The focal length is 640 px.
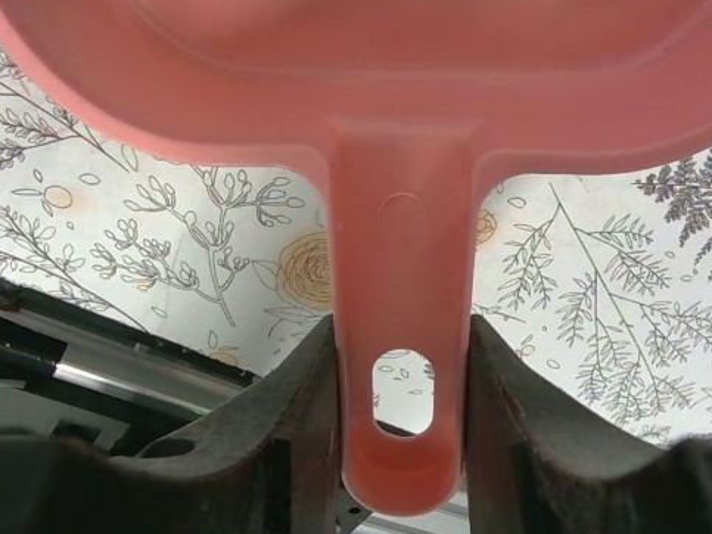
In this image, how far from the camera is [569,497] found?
0.044 meters

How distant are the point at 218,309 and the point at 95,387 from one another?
0.070 metres

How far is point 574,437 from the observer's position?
0.077m

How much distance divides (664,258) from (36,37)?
22.9cm

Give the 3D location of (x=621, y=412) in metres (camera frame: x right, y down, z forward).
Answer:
(0.131, 0.072, 0.307)

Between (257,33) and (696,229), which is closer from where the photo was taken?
(257,33)

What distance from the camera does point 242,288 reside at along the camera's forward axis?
25.2 cm

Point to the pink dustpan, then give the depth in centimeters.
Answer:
[410,21], 12.1 centimeters

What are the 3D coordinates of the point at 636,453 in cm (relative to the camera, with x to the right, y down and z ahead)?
(3.1, 2.1, 6.8)

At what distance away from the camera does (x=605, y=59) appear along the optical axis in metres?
0.116

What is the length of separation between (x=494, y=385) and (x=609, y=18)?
72 millimetres

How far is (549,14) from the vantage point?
117 mm

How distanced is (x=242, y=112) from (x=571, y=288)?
182 millimetres

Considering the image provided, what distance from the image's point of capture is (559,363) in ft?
0.933

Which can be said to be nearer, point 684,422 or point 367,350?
point 367,350

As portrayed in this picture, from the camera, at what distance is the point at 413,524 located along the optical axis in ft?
1.180

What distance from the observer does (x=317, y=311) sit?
26.0cm
